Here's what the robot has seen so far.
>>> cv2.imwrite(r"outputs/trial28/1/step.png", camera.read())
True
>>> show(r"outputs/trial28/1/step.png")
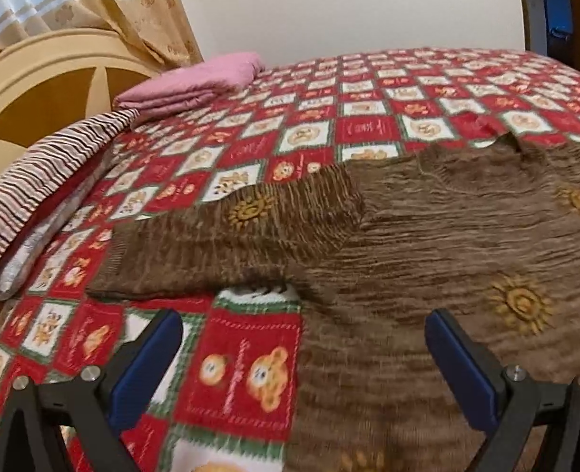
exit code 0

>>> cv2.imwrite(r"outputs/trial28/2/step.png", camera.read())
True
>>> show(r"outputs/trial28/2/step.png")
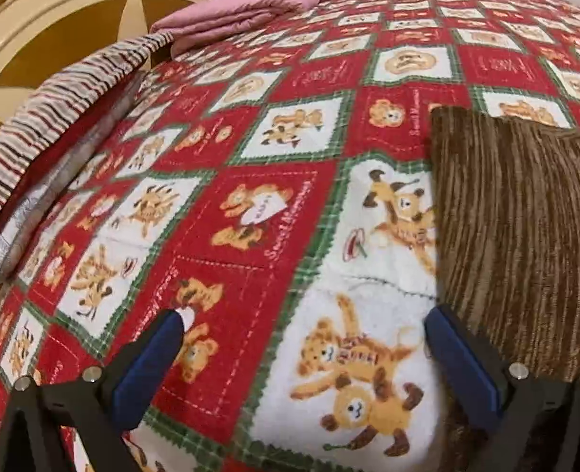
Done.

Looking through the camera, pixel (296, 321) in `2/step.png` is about 11.6 cm away.
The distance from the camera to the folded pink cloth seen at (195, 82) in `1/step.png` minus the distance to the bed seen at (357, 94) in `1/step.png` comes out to 28.4 cm.
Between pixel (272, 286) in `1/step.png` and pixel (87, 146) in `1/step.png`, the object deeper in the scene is pixel (87, 146) in `1/step.png`.
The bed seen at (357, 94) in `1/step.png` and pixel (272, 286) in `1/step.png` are 50.4 cm apart.
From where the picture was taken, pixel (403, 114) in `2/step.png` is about 18.0 cm away.
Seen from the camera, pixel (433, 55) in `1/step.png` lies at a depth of 80.8 cm.
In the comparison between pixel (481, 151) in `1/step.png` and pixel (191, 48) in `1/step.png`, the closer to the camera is pixel (481, 151) in `1/step.png`.
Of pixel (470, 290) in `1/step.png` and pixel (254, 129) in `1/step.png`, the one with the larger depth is pixel (254, 129) in `1/step.png`.
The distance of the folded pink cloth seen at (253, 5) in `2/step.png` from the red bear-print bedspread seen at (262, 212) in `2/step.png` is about 73.1 cm.
